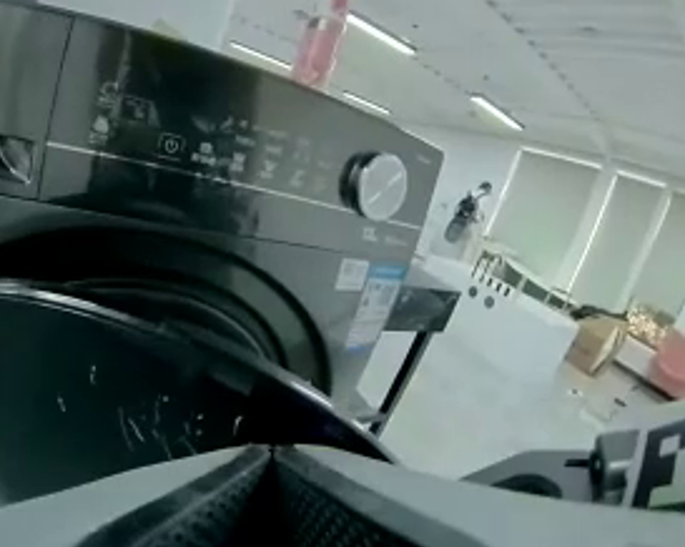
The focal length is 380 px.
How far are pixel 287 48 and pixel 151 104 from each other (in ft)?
17.84

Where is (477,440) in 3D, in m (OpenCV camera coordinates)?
(0.808, 0.964, 2.123)

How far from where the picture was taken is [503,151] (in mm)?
5983

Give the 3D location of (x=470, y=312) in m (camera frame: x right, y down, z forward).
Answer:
(1.194, 0.361, 3.536)

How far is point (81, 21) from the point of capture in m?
0.18

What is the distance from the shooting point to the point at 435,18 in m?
3.39

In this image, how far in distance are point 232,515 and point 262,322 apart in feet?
0.95

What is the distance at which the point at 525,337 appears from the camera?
10.437 feet

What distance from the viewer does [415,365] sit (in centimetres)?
130.9

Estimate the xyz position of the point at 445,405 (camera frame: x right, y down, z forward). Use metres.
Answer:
(0.669, 0.835, 2.381)

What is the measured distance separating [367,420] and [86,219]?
4.100 feet

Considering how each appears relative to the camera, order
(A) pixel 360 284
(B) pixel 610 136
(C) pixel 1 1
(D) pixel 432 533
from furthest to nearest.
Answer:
(B) pixel 610 136
(A) pixel 360 284
(C) pixel 1 1
(D) pixel 432 533

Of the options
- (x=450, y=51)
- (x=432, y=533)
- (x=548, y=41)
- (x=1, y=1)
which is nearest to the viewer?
(x=432, y=533)

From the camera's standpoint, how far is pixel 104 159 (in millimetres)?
224

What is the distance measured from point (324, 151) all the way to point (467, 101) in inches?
238.86

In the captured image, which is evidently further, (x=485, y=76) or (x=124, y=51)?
(x=485, y=76)

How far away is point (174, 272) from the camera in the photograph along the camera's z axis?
11.56 inches

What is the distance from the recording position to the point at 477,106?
5498 mm

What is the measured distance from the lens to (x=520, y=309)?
3.22m

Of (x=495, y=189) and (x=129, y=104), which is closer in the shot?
(x=129, y=104)

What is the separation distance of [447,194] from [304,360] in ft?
21.00

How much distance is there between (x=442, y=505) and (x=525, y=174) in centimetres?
672.4

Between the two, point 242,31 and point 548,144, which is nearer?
point 242,31
